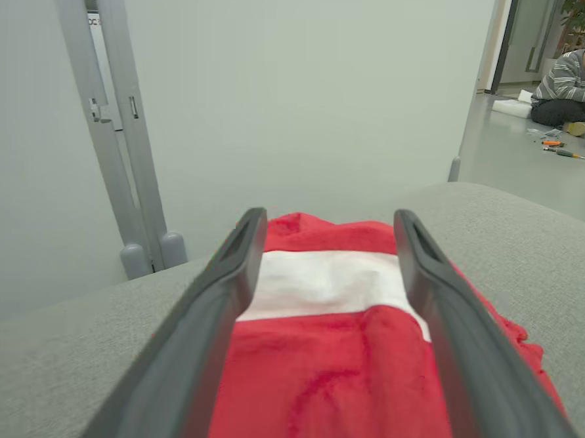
[request] I need to know which of the point at 126,279 and the point at 205,50 is farther from the camera.
a) the point at 205,50
b) the point at 126,279
[reply] b
[request] How much distance separates the camera from the point at 298,159?
a) 452 mm
b) 706 mm
c) 290 mm
[reply] b
[request] Give the depth of the point at 161,303 relative to the camera.
a) 315 mm
b) 171 mm
[reply] a
[request] Roughly how much farther back than the point at 39,143 is the point at 377,52?
a) 206 mm
b) 376 mm
[reply] a
[request] depth from camera for the point at 425,160
a) 933 mm
b) 146 mm
c) 271 mm
d) 503 mm
[reply] a
